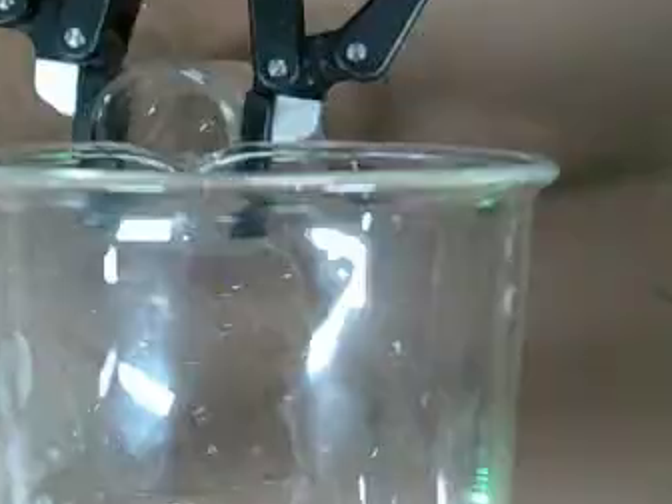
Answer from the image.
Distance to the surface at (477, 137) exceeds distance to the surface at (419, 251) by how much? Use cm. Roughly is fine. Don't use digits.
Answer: fifteen centimetres
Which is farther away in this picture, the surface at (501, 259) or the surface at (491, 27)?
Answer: the surface at (491, 27)
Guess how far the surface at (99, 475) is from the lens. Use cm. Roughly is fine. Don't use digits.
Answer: eighteen centimetres
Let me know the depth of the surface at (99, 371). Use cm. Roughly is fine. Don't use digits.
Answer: eighteen centimetres
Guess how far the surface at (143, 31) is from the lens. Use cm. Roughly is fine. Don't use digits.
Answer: thirty-four centimetres
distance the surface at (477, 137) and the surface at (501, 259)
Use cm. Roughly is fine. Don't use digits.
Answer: thirteen centimetres
